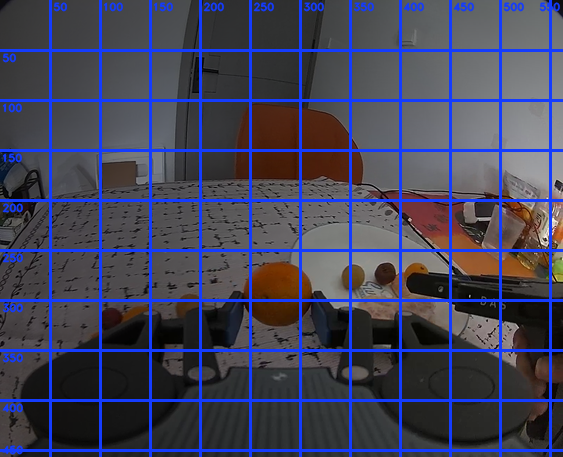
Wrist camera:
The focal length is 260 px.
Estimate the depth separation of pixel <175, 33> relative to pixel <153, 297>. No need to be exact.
about 89 centimetres
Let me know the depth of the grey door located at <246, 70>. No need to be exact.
about 141 centimetres
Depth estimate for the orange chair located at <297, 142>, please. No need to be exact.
about 83 centimetres
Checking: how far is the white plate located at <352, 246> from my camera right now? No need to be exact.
about 32 centimetres
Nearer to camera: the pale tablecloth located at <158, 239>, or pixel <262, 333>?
pixel <262, 333>
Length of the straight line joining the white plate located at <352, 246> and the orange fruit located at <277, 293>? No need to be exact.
about 21 centimetres
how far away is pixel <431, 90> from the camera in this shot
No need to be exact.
about 80 centimetres
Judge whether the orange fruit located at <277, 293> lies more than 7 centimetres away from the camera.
yes
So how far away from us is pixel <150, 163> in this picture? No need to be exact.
about 147 centimetres
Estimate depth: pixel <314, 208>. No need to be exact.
about 45 centimetres
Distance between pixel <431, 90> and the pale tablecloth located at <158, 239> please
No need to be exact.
about 109 centimetres
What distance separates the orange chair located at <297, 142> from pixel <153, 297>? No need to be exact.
about 73 centimetres
